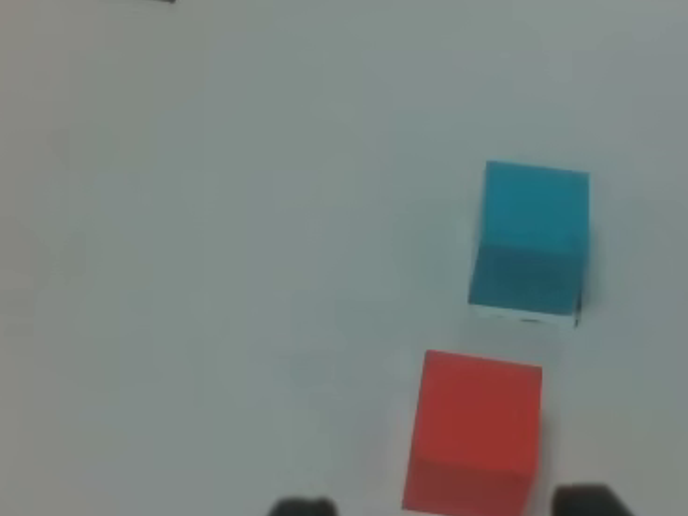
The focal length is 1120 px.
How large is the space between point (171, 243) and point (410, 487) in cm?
14.2

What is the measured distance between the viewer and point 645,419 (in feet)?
1.285

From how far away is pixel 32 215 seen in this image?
1.458ft

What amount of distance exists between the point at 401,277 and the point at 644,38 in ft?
0.614

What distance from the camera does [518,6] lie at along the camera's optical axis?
21.10 inches

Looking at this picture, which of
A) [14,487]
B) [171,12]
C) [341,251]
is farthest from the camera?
[171,12]

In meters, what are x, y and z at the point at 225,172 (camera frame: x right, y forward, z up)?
(-0.048, 0.462, 0.035)

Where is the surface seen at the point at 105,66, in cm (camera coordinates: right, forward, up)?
(-10.4, 50.0, 8.4)

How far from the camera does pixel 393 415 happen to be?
0.390m

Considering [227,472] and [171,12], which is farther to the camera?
[171,12]

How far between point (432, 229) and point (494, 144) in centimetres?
5.6

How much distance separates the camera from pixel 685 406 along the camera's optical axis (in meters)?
0.395

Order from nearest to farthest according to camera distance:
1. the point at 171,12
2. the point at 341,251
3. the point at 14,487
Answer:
the point at 14,487 < the point at 341,251 < the point at 171,12

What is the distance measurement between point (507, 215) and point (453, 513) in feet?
0.357

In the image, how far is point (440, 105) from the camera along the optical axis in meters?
0.491

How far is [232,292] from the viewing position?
16.65 inches

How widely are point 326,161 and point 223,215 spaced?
51 mm

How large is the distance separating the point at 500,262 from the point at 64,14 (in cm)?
24.5

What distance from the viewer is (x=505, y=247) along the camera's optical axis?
0.398 meters

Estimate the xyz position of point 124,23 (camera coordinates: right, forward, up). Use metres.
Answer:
(-0.099, 0.519, 0.106)

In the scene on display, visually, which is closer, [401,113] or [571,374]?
[571,374]

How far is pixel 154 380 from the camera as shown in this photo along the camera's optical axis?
397mm

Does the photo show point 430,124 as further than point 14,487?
Yes
